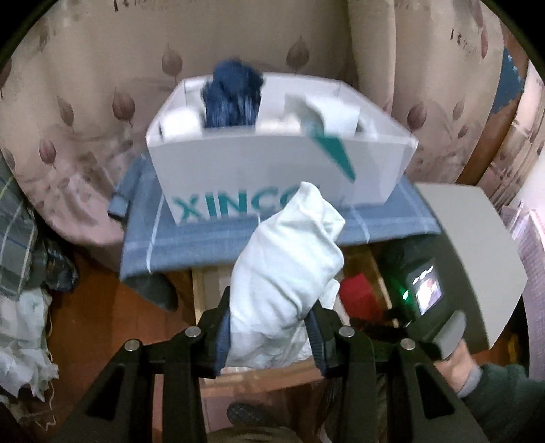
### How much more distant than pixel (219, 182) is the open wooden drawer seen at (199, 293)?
about 0.160 meters

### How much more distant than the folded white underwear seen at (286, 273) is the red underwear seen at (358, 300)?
about 0.199 meters

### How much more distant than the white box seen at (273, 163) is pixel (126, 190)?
about 0.234 meters

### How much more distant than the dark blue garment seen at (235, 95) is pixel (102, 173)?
about 0.244 meters

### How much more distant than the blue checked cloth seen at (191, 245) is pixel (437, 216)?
about 0.114 meters

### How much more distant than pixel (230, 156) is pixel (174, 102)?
about 0.053 meters

